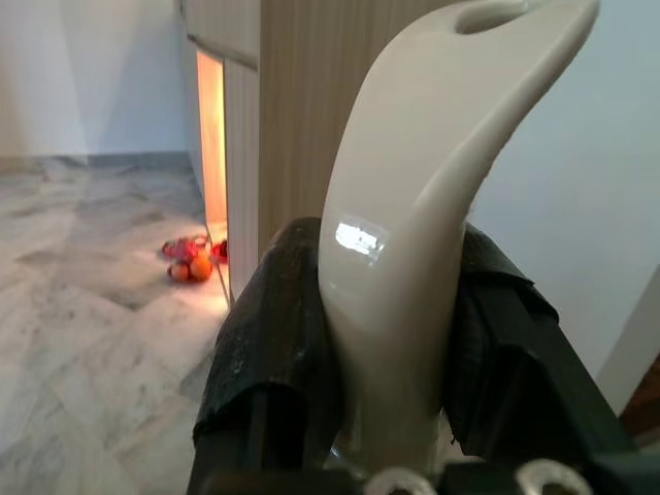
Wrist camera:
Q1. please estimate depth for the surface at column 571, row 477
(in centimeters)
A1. approximately 6.4cm

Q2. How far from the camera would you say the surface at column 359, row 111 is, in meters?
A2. approximately 0.064m

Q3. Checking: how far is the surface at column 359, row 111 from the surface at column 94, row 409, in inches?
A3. approximately 44.0in

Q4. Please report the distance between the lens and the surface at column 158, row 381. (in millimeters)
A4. approximately 1043mm

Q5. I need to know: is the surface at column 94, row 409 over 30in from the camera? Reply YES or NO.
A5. YES

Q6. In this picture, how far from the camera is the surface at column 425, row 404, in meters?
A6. approximately 0.067m

